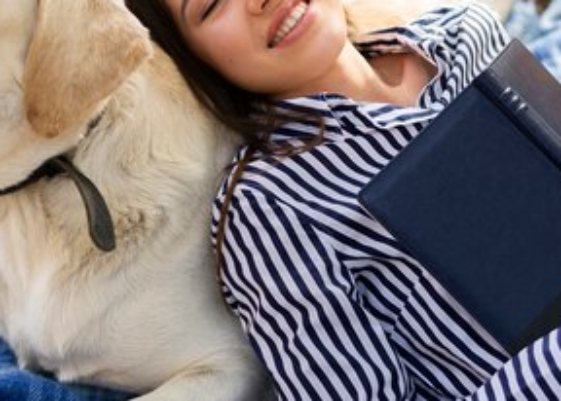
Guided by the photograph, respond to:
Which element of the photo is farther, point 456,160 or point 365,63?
point 365,63

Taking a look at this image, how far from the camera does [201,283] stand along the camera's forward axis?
2.98m

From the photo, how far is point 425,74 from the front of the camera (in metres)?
3.24

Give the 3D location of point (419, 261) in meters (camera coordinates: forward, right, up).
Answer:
(2.63, 0.28, -0.12)

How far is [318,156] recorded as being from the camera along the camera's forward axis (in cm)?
284

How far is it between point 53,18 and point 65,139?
262 millimetres

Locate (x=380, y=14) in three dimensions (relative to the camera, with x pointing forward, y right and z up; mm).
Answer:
(3691, 279, 517)

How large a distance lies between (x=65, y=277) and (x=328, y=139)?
0.65 metres

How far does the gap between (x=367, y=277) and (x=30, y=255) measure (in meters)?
0.75

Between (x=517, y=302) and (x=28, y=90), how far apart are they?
1068 millimetres

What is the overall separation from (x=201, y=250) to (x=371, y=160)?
1.45 ft

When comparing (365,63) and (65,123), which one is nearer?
(65,123)

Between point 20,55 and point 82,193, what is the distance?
1.05 feet

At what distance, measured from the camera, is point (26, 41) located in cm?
274

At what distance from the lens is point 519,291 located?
2.63 meters

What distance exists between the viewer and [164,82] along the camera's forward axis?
2.97 m

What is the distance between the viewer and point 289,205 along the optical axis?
275 centimetres

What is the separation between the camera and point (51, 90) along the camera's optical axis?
2.67m

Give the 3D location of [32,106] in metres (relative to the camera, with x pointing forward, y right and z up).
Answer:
(2.68, -0.50, 0.19)

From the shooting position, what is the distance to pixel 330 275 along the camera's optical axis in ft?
8.88

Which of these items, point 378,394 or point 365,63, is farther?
point 365,63
